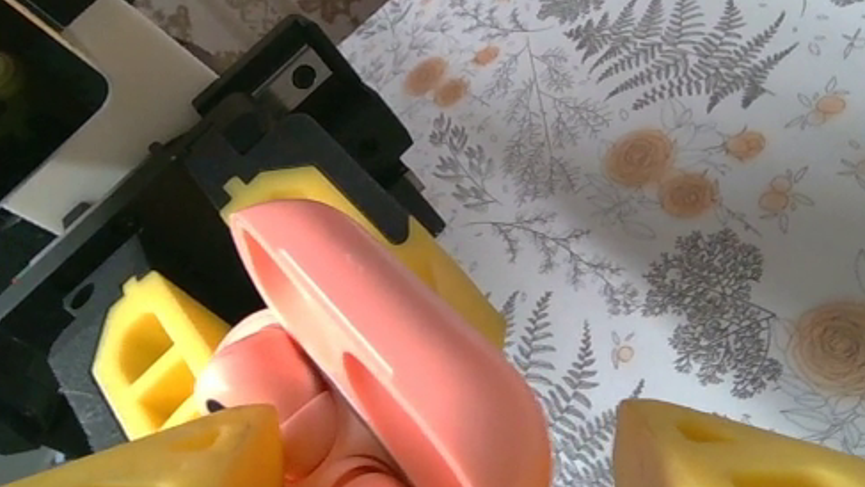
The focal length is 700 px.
sideways and up-down TCP shift to the lid seen at (400, 349): left by 5 mm, up by 24 mm
gripper-frame vertical shift to the earbuds seen at (267, 393): up by 5 mm
the earbuds seen at (267, 393) horizontal side vs hand: left
